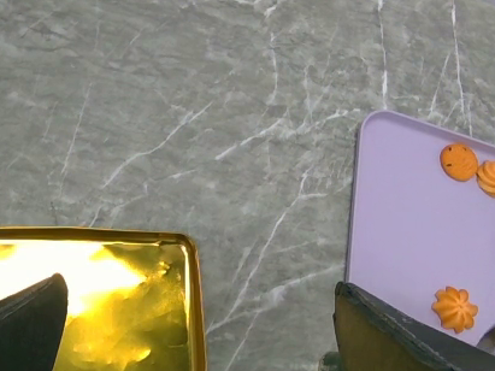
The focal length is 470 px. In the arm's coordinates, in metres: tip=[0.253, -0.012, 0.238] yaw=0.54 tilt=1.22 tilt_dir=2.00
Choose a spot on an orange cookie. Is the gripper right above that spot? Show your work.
Orange cookie: pixel (458, 158)
Going straight down, the gripper lands at: (127, 348)
Error right in the picture ≈ 0.324 m
Error up in the picture ≈ 0.202 m
Picture right, in the arm's axes = (cos(yaw), sin(yaw)) = (cos(0.54), sin(0.54)) = (0.858, 0.514)
Picture up, in the arm's axes = (-sin(yaw), cos(yaw)) = (-0.514, 0.858)
Move = error right * picture right + error up * picture up = 0.324 * (0.858, 0.514) + 0.202 * (-0.514, 0.858) = (0.174, 0.340) m
Goal = tip + move = (0.253, -0.012) + (0.174, 0.340) = (0.427, 0.328) m
Length of the move = sqrt(0.174^2 + 0.340^2) = 0.382 m
Lined up (within 0.02 m)? 0.382 >= 0.02, so no
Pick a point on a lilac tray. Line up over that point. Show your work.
Lilac tray: pixel (429, 231)
Going straight down, the gripper lands at: (127, 348)
Error right in the picture ≈ 0.281 m
Error up in the picture ≈ 0.119 m
Picture right, in the arm's axes = (cos(yaw), sin(yaw)) = (cos(0.54), sin(0.54)) = (0.858, 0.514)
Picture up, in the arm's axes = (-sin(yaw), cos(yaw)) = (-0.514, 0.858)
Move = error right * picture right + error up * picture up = 0.281 * (0.858, 0.514) + 0.119 * (-0.514, 0.858) = (0.180, 0.247) m
Goal = tip + move = (0.253, -0.012) + (0.180, 0.247) = (0.433, 0.235) m
Length of the move = sqrt(0.180^2 + 0.247^2) = 0.306 m
Lined up to begin with (within 0.02 m)? 0.306 >= 0.02, so no
